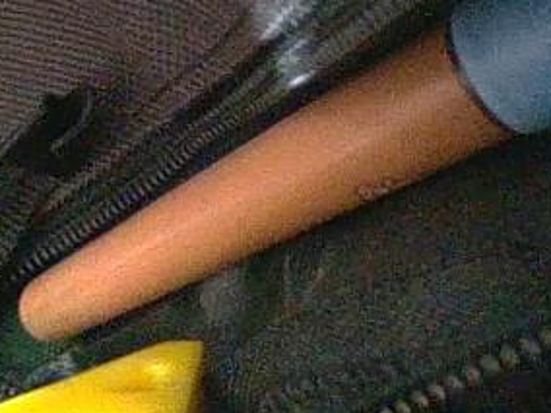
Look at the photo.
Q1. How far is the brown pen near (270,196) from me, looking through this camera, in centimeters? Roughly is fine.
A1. 8 cm

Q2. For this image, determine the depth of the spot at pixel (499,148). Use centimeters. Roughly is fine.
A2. 7 cm

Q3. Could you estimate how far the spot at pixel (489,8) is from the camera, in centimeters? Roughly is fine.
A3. 6 cm

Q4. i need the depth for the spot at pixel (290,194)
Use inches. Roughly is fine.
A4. 3 in

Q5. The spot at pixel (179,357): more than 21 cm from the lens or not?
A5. no

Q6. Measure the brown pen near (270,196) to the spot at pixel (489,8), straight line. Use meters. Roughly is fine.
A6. 0.03 m

